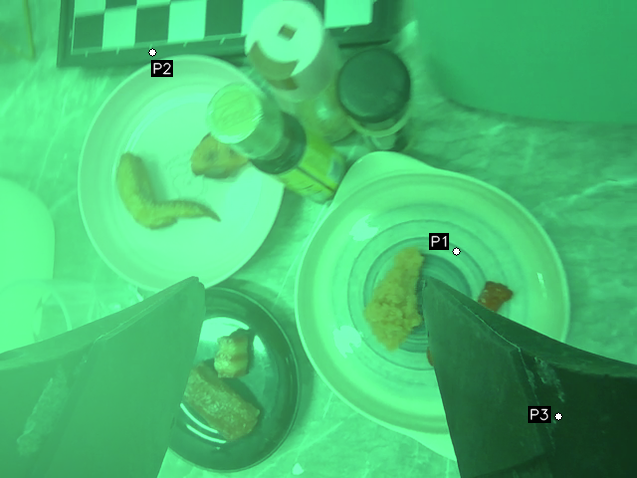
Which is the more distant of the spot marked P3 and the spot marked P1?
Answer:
spot marked P1
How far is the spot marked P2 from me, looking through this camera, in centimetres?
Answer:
34.4
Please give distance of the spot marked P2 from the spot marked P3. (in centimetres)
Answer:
39.2
